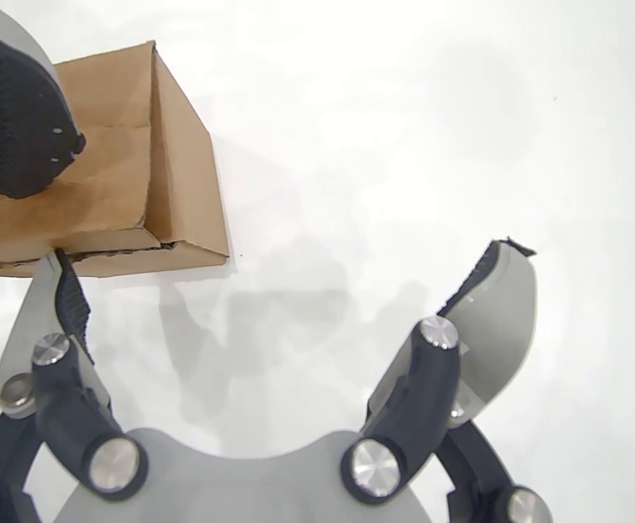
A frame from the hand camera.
camera distance: the spot at 483,285 less than the spot at 575,257?
yes
Give the depth of the spot at 244,228 relative to the camera. In meters, please.
0.190
What depth does the camera see the spot at 337,300 at (meters)?
0.191
depth from camera for the spot at 146,19
In meters, please.
0.193
More than 0.1 m between the camera and the spot at 525,230?
yes
